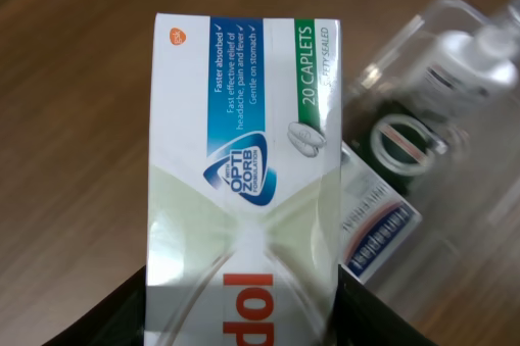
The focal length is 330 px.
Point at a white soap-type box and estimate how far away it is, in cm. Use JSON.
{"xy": [380, 216], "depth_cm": 27.0}
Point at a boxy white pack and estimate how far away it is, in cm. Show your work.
Pixel: (243, 199)
Edges: (149, 179), (339, 183)
Span in pixels = √((339 - 149)² + (183 - 179)²) = 190 px
Physical span ≈ 4.6 cm
Depth = focal length × physical span / span in pixels = 330 × 4.6 / 190 = 8.0 cm
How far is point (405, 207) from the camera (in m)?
0.27
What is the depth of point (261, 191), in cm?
8.0
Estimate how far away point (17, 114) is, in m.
0.33
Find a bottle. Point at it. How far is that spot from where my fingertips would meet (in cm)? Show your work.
Where the fingertips would meet: pixel (242, 280), depth ≈ 9.5 cm
Bottle: pixel (464, 71), depth ≈ 24.1 cm
Forward = object depth - fingertip depth = 24.1 - 9.5 = 14.6 cm
Right of the fingertips ≈ 16.1 cm
Down from the fingertips ≈ -10.1 cm
Total distance = √(forward² + right² + down²) = √(14.6² + 16.1² + (-10.1)²) = 24.0 cm
